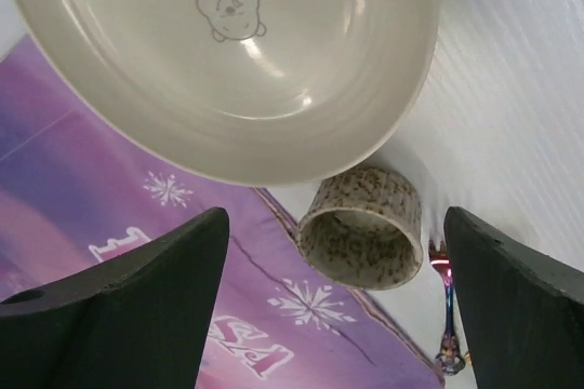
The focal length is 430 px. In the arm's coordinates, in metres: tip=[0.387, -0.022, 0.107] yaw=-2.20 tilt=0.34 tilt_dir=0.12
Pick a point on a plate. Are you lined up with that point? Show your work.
Plate: at (249, 32)
Spot straight below the gripper: (377, 96)
Gap right in the picture ≈ -0.067 m
Gap up in the picture ≈ 0.028 m
Picture right, in the arm's axes = (cos(yaw), sin(yaw)) = (cos(-2.20), sin(-2.20)) = (-0.589, -0.808)
Picture up, in the arm's axes = (-sin(yaw), cos(yaw)) = (0.808, -0.589)
Move = gap right · picture right + gap up · picture up = -0.067 · (-0.589, -0.808) + 0.028 · (0.808, -0.589) = (0.062, 0.038) m
Target = tip + move = (0.387, -0.022) + (0.062, 0.038) = (0.449, 0.016) m
Length of the move = √(0.062² + 0.038²) = 0.073 m
Lined up (within 0.02 m)? 0.073 ≥ 0.02, so no
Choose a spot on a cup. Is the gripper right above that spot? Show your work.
Cup: at (359, 231)
Spot straight below the gripper: (377, 96)
Gap right in the picture ≈ -0.007 m
Gap up in the picture ≈ -0.103 m
Picture right, in the arm's axes = (cos(yaw), sin(yaw)) = (cos(-2.20), sin(-2.20)) = (-0.589, -0.808)
Picture up, in the arm's axes = (-sin(yaw), cos(yaw)) = (0.808, -0.589)
Move = gap right · picture right + gap up · picture up = -0.007 · (-0.589, -0.808) + (-0.103) · (0.808, -0.589) = (-0.079, 0.066) m
Target = tip + move = (0.387, -0.022) + (-0.079, 0.066) = (0.308, 0.044) m
Length of the move = √((-0.079)² + 0.066²) = 0.103 m
Lined up (within 0.02 m)? 0.103 ≥ 0.02, so no
